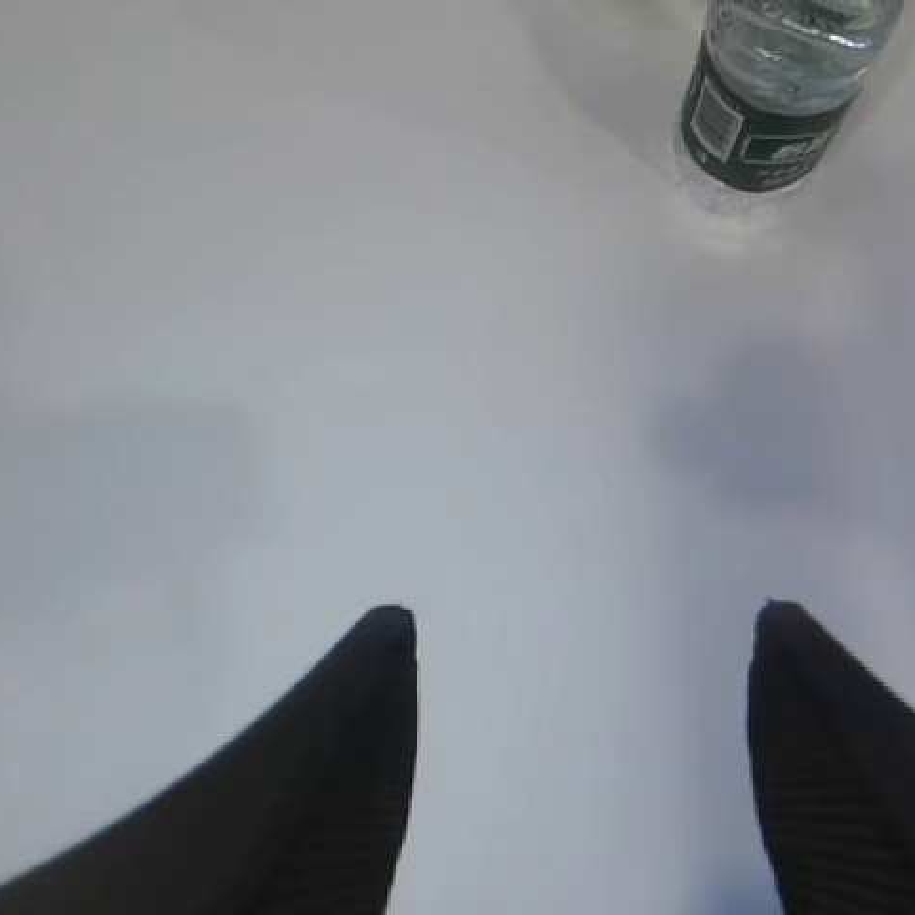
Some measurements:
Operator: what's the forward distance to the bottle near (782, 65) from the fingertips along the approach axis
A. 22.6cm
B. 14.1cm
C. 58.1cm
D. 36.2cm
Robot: A
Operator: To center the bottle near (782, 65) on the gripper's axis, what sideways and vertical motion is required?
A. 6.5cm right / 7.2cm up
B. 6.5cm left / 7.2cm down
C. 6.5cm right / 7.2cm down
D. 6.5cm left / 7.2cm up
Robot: A
